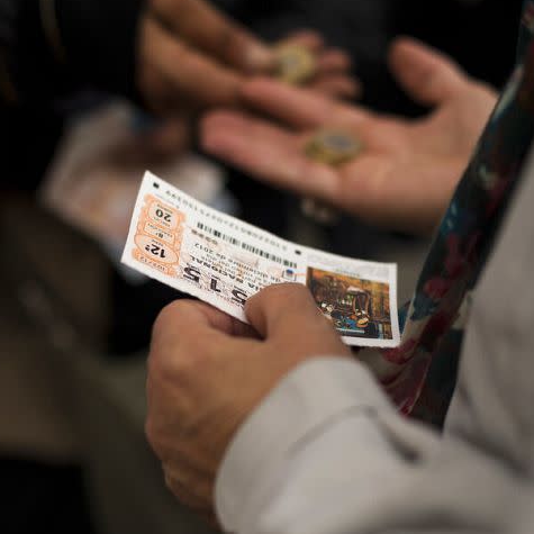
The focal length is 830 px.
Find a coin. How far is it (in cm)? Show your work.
Position in the image: (333, 146)
Opposite edges: (305, 147), (362, 146)
Size in the image = sqrt((362 - 305)^2 + (147 - 146)^2) = 57 px
True size: about 2.5 cm
Depth = focal length * true size / size in the image = 830 * 2.5 / 57 = 36.4 cm
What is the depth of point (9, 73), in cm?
36.9
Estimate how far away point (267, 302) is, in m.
0.203
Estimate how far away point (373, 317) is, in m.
0.222
